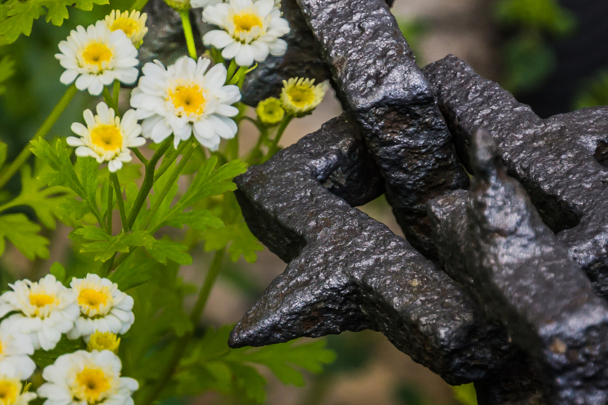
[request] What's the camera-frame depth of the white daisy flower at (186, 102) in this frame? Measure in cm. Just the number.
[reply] 19.8
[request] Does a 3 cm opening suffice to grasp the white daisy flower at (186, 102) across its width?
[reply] yes
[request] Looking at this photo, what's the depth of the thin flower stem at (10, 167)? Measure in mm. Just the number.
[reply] 245
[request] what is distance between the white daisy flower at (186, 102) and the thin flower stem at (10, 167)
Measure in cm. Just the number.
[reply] 6.4
